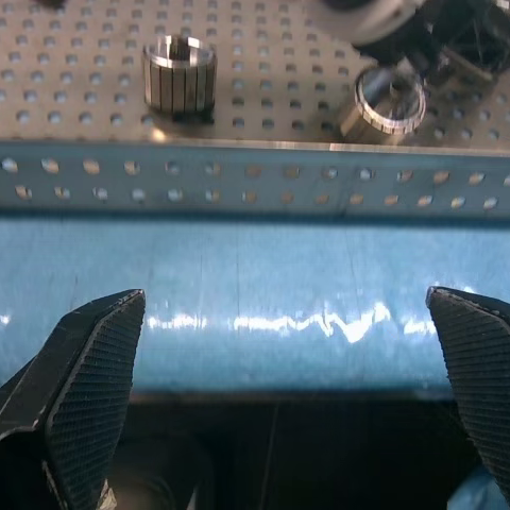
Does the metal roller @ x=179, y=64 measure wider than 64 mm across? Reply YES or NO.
NO.
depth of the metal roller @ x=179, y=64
179 mm.
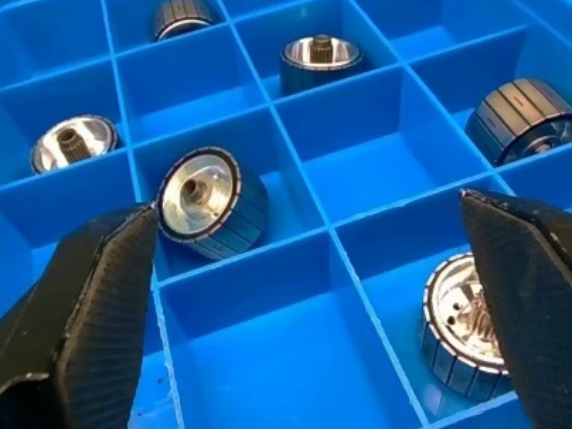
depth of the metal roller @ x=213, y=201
191 mm.
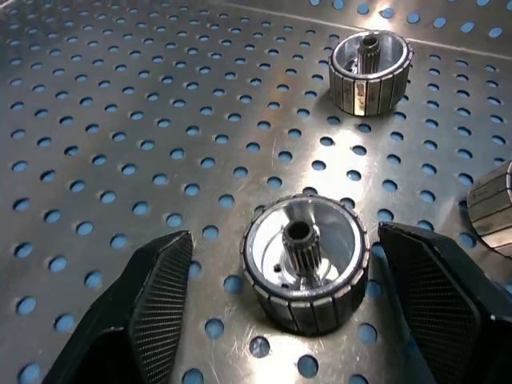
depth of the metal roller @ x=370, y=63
138 mm.
